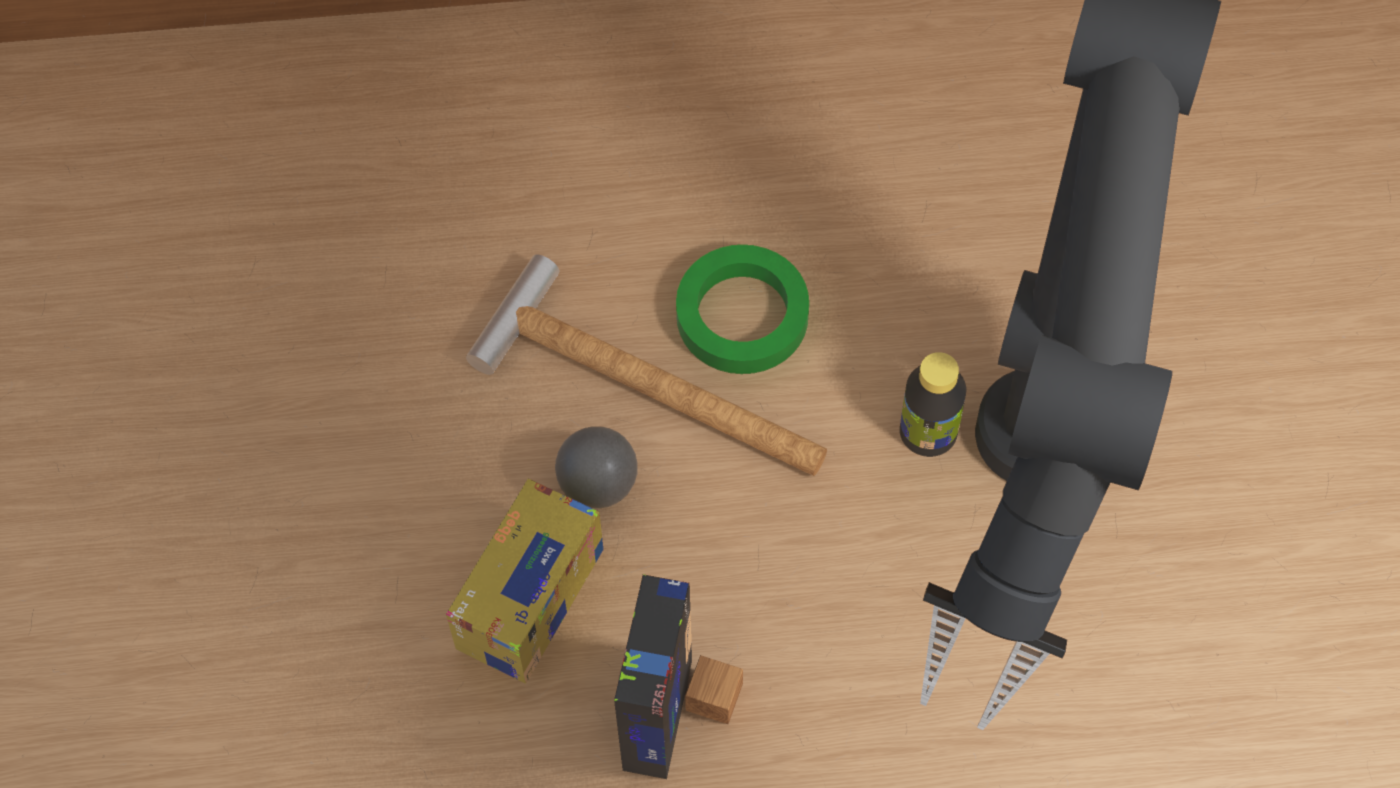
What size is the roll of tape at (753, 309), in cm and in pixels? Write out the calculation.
Real span ≈ 11.1 cm
Opposite edges: (676, 309), (808, 309)
Span in pixels = 808 - 676 = 132 px
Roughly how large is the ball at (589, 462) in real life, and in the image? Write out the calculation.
Real span ≈ 6.5 cm
Opposite edges: (560, 448), (633, 484)
Span in pixels = √((633 - 560)² + (484 - 448)²) = 81 px
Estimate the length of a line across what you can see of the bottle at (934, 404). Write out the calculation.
Real span ≈ 4.7 cm
Opposite edges: (904, 399), (962, 409)
Span in pixels = √((962 - 904)² + (409 - 399)²) = 59 px
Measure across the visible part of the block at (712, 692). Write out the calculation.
Real span ≈ 4.3 cm
Opposite edges: (705, 716), (722, 663)
Span in pixels = √((722 - 705)² + (716 - 663)²) = 56 px
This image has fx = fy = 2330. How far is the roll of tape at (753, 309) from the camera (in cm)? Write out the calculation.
Depth = focal length × real span / span in pixels = 2330 × 11.1 / 132 = 195.9 cm
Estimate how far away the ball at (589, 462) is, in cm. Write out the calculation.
Depth = focal length × real span / span in pixels = 2330 × 6.5 / 81 = 187.0 cm
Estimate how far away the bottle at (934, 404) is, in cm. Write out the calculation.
Depth = focal length × real span / span in pixels = 2330 × 4.7 / 59 = 185.6 cm
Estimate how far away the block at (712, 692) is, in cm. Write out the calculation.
Depth = focal length × real span / span in pixels = 2330 × 4.3 / 56 = 178.9 cm
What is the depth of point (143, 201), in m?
2.043
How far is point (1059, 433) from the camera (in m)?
1.379
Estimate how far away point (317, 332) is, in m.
1.982
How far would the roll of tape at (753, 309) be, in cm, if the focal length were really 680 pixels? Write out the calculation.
Depth = focal length × real span / span in pixels = 680 × 11.1 / 132 = 57.2 cm
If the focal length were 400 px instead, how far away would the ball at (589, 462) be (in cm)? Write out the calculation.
Depth = focal length × real span / span in pixels = 400 × 6.5 / 81 = 32.1 cm
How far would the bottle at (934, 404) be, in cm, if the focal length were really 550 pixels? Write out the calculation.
Depth = focal length × real span / span in pixels = 550 × 4.7 / 59 = 43.8 cm
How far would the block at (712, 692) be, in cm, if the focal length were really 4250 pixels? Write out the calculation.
Depth = focal length × real span / span in pixels = 4250 × 4.3 / 56 = 326.3 cm
